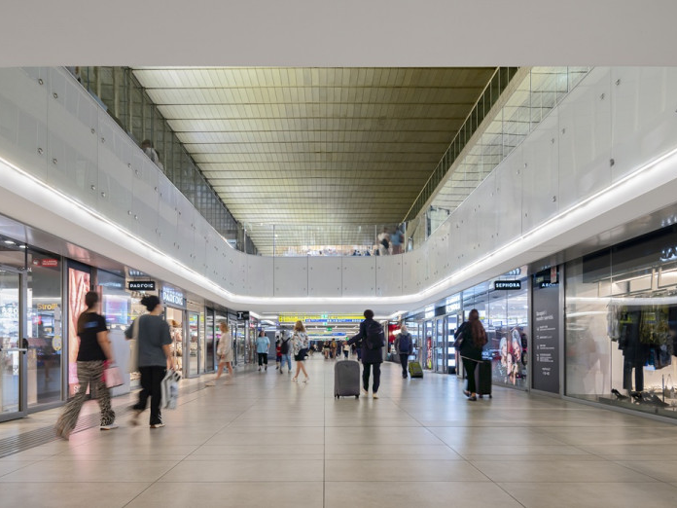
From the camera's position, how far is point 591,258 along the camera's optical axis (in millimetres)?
12053

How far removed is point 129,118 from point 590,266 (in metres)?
9.70

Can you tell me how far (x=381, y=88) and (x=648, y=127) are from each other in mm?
10152

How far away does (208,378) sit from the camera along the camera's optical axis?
20930mm

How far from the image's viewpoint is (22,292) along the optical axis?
999cm

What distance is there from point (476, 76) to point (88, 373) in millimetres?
11745

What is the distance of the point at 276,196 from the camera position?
28.9m

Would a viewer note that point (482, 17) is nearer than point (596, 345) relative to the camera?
Yes

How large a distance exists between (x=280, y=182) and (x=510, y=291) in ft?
41.2

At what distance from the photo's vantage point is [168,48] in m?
4.26

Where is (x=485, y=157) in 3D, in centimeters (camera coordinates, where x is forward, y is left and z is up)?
(1500, -323, 213)

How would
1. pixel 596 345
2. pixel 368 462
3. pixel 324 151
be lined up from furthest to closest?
pixel 324 151, pixel 596 345, pixel 368 462

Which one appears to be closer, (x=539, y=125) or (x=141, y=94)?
(x=539, y=125)

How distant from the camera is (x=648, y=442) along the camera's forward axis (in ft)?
24.2

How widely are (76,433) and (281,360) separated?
18.2m

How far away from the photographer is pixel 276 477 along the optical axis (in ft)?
17.6

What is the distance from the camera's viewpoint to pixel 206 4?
371 centimetres

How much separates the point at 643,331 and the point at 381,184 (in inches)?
681

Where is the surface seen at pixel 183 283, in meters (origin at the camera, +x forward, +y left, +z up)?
(17.93, 4.09, -0.78)

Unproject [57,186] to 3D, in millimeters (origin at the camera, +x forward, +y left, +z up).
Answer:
(8387, 3467, 835)

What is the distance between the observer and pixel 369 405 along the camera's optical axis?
38.0 feet

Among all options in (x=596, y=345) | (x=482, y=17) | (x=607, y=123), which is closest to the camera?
(x=482, y=17)

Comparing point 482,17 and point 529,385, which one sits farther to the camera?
point 529,385
